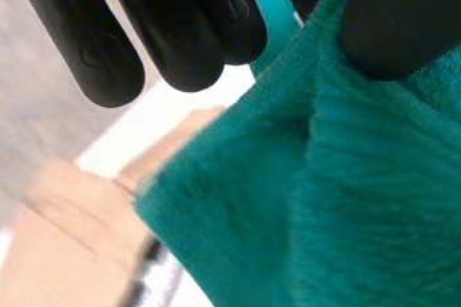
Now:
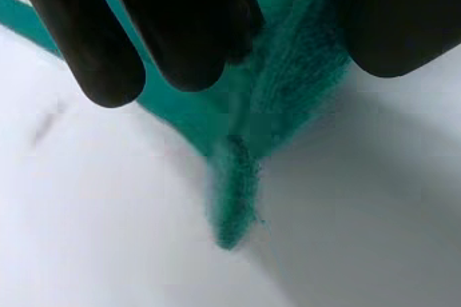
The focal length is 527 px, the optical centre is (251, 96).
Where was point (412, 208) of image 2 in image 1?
out of view
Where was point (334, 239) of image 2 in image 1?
out of view
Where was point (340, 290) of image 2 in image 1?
out of view
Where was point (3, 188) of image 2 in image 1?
out of view
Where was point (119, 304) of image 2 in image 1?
out of view
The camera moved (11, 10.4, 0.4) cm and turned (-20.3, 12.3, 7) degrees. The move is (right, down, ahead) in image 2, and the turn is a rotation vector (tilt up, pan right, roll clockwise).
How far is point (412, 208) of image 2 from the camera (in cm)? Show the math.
Same point in image 1: out of view, so can't triangulate
Estimated depth ≈ 20.0 cm
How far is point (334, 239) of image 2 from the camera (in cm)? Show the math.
Same point in image 1: out of view, so can't triangulate
Estimated depth ≈ 20.8 cm
